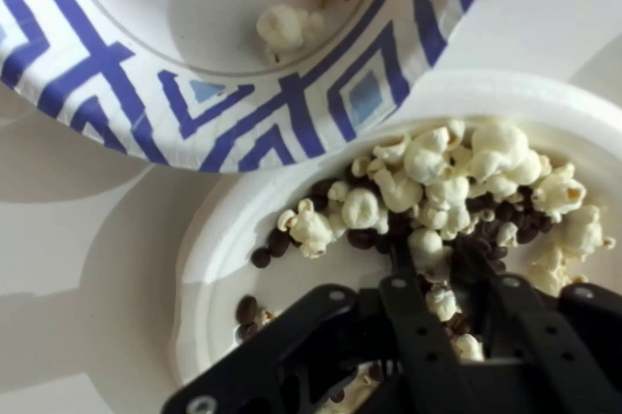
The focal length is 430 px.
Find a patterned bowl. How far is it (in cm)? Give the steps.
Location: (296, 120)
Edge pixels: (7, 86), (413, 86)
Size in the image = 413 - 7 = 406 px
Physical size ≈ 10.9 cm
Distance = focal length × physical size / size in the image = 430 × 10.9 / 406 = 11.5 cm
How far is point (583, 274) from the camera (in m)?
0.181
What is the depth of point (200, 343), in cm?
17.5
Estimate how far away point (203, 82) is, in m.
0.142
